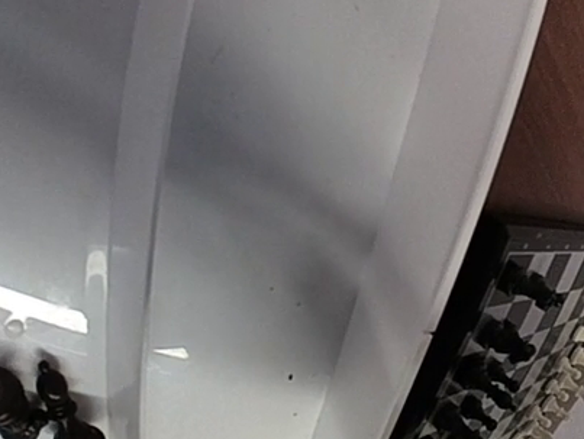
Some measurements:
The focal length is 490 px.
Which is nearer to us in this shot, point column 148, row 402 or point column 126, row 74?
point column 126, row 74
Quick one: depth of point column 41, row 435? Give it in centimetres.
13.6 cm
Distance from camera to point column 338, row 338 minus distance to point column 487, row 71: what is it? Give it in centimetres.
6.0 cm
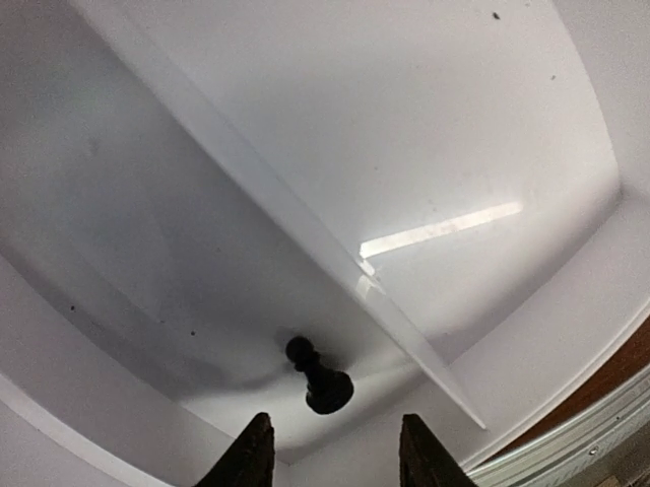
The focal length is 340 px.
Quick one: depth of point column 377, row 43? Give it in centimetres.
7.0 cm
Distance from camera to point column 101, row 453 minus distance to point column 132, row 466: what is it? Give it in centimetres.
3.8 cm
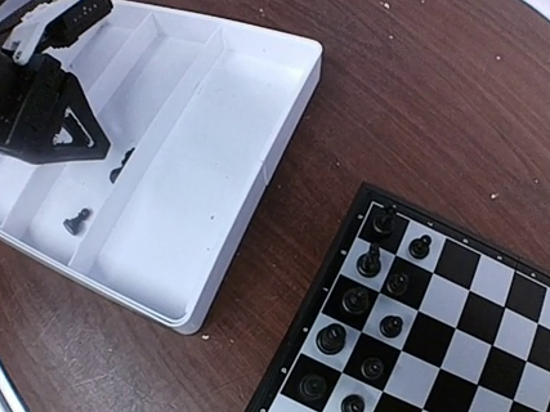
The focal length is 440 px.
Quick one: depth of point column 89, row 301? Give it in centimetres.
32.1 cm
